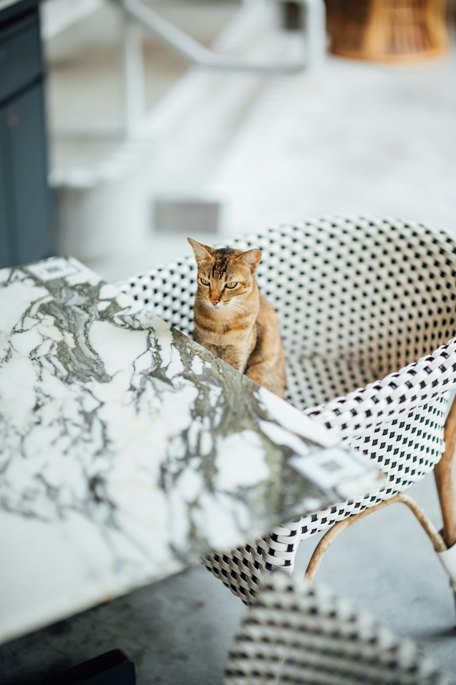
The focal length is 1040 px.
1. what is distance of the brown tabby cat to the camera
about 1.66 meters
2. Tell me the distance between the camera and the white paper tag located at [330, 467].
about 1.36 meters
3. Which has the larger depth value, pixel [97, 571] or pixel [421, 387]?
pixel [421, 387]
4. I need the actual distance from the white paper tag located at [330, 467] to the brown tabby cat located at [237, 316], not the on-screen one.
about 0.38 meters
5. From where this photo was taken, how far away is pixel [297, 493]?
about 1.32 meters
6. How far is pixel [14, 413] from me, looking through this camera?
about 1.44 meters
